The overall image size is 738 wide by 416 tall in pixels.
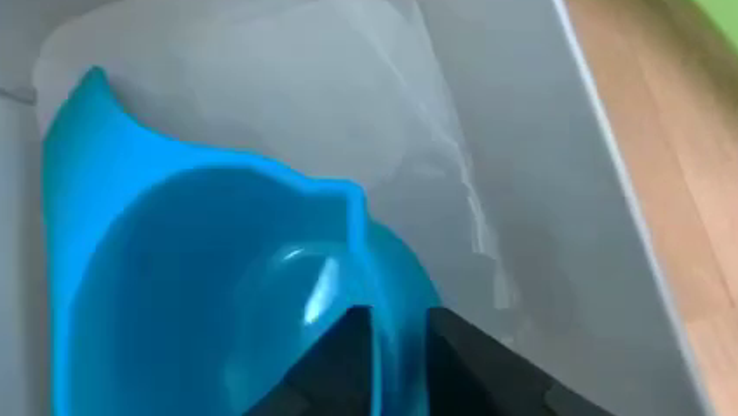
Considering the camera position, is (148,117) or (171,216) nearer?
(171,216)

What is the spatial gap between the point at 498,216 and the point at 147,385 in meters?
0.105

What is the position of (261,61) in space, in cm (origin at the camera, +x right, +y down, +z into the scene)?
(-3.3, -4.4, 17.1)

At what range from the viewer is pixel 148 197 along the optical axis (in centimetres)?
11.4

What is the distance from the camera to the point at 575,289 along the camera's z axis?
126 mm

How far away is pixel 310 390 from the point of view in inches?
2.67

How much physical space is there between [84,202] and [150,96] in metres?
0.058

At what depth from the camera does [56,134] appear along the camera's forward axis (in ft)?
0.521

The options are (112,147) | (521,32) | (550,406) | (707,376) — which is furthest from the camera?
(707,376)

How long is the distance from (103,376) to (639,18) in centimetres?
17.3

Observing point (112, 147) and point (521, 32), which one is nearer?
point (521, 32)

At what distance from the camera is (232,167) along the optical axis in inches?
4.39

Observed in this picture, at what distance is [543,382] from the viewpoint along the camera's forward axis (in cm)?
7.3

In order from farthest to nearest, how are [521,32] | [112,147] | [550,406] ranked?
[112,147]
[521,32]
[550,406]

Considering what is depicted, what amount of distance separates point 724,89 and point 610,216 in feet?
0.325

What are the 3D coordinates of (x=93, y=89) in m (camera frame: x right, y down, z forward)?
(-0.079, -0.034, 0.158)

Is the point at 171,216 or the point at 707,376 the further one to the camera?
the point at 707,376

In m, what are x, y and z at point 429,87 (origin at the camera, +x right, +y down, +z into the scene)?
(0.018, -0.036, 0.170)

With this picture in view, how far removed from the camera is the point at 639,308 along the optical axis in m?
0.098

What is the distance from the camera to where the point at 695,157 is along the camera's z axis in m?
0.166

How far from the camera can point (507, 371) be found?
7.5 cm

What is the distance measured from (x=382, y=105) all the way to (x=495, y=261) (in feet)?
0.189

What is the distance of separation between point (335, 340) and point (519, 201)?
0.077m
